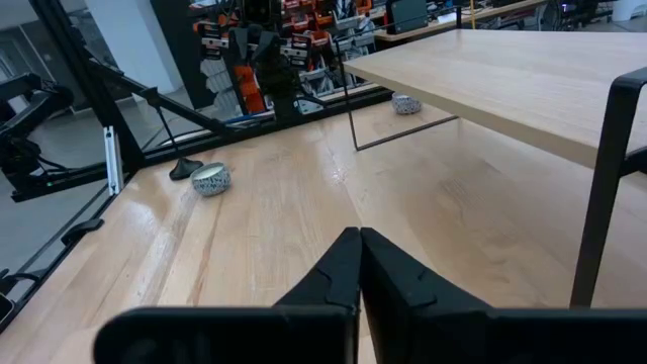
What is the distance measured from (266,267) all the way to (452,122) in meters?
0.422

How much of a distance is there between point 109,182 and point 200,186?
0.874 ft

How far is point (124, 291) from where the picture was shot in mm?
380

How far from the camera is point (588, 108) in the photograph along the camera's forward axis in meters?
0.185

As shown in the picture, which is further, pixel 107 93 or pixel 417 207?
pixel 107 93

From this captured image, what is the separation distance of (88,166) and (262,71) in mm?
495

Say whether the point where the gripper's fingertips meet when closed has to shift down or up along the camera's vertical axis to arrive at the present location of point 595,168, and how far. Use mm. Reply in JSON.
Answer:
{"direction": "up", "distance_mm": 26}

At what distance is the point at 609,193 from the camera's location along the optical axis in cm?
13.9

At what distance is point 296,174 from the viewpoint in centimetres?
54.4

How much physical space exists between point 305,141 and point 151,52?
172.89 inches

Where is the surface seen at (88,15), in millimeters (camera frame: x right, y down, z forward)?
(-2798, -1989, 3816)

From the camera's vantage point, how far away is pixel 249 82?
272.4 centimetres

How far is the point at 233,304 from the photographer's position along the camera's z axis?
32.3 cm

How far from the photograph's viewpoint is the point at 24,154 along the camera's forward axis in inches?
28.41

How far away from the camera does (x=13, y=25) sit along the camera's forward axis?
3619mm

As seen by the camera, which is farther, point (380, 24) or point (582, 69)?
point (380, 24)

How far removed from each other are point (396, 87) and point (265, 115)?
1.811 ft

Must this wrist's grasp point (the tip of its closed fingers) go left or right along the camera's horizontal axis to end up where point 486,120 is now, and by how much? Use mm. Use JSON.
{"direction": "right", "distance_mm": 95}

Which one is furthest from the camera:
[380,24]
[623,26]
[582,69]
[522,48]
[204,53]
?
[623,26]

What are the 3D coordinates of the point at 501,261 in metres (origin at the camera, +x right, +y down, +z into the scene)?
(0.159, 0.069, 0.294)

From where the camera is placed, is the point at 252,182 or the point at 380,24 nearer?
the point at 252,182

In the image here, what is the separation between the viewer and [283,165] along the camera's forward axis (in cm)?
59.1

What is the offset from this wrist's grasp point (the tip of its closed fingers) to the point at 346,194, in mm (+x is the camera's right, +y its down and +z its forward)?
(17, -5, 343)

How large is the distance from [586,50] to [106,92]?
0.794 meters

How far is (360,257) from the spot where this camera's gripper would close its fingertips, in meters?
0.027

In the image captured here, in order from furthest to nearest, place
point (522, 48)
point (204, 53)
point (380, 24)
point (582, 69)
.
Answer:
point (380, 24) → point (204, 53) → point (522, 48) → point (582, 69)

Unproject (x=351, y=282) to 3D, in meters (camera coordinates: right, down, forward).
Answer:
(0.005, 0.020, 0.067)
